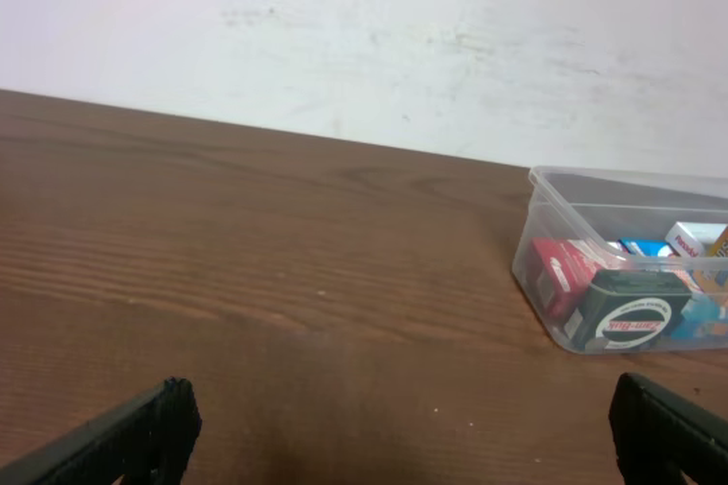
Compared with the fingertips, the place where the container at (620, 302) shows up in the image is higher.
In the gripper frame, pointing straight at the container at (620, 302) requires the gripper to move down.
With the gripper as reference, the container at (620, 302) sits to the right.
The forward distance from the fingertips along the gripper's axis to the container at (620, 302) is 18 centimeters.
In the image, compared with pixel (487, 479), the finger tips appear higher.
